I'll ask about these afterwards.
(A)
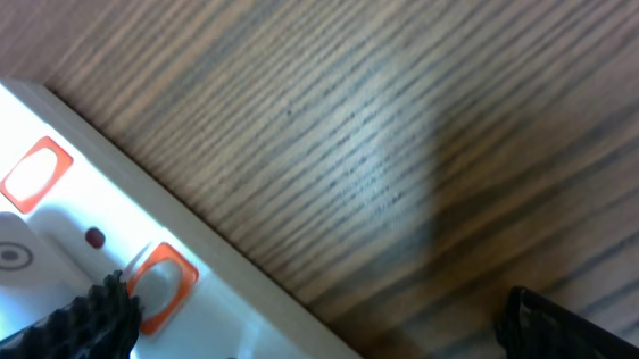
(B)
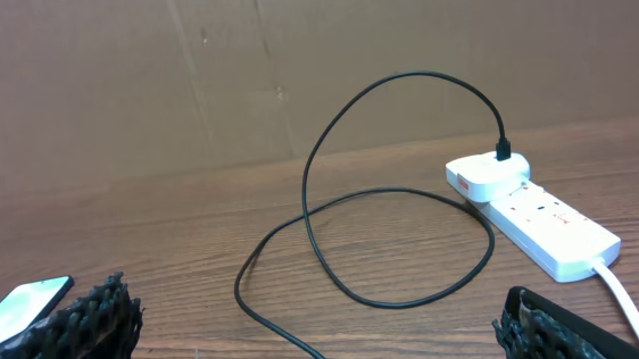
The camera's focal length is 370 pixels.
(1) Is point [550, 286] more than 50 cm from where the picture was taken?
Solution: no
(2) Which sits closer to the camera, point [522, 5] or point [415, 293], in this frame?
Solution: point [415, 293]
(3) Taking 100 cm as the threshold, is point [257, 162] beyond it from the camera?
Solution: no
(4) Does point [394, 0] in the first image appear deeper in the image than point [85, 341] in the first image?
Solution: yes
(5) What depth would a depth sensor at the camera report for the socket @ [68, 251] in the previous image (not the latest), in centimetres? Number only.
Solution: 10.9
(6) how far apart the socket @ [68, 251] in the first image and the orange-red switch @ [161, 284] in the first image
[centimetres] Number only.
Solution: 3.1
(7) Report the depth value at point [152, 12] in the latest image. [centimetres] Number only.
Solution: 57.7
